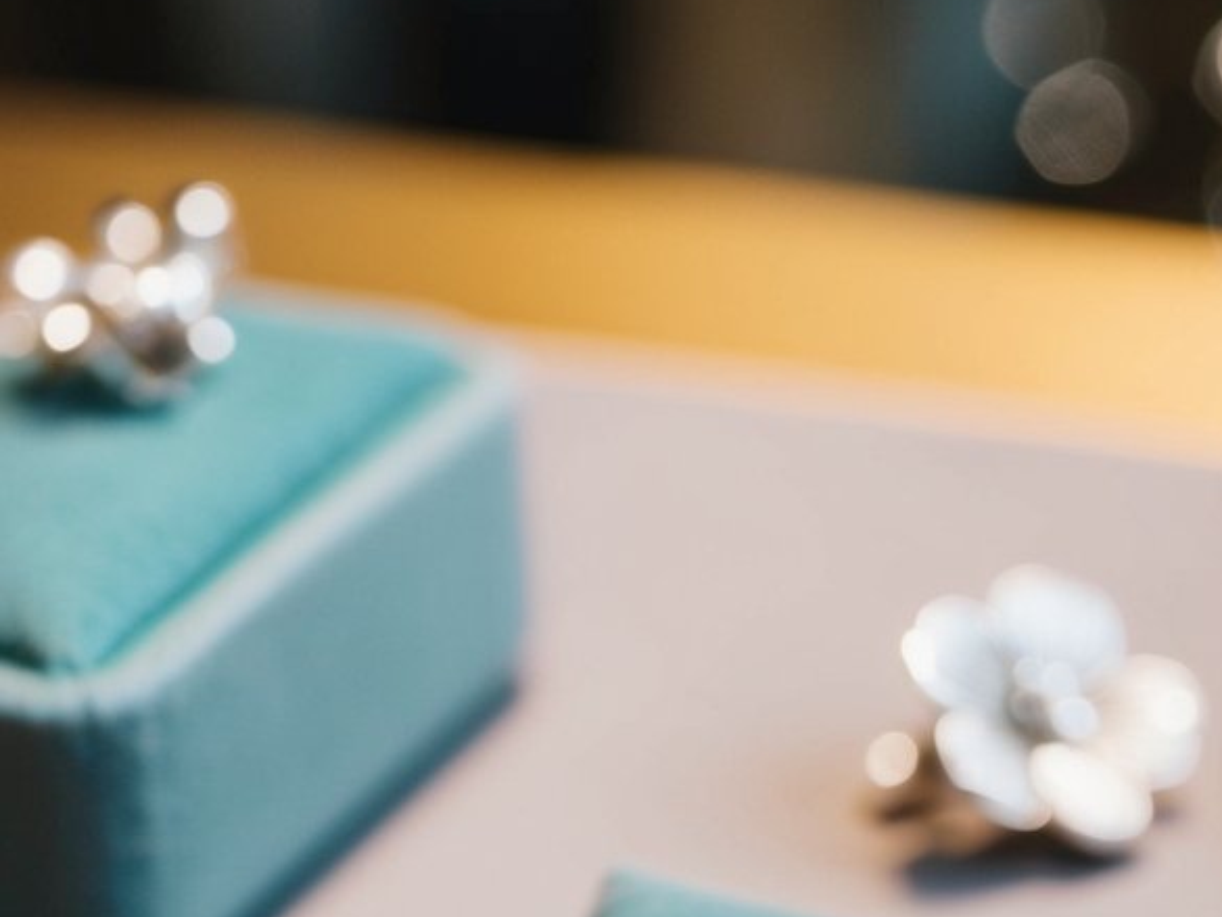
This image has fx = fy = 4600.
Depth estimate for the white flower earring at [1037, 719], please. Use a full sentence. The white flower earring at [1037, 719] has a depth from the camera of 0.29 metres.
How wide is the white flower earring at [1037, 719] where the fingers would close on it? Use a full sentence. The breadth of the white flower earring at [1037, 719] is about 0.02 metres.
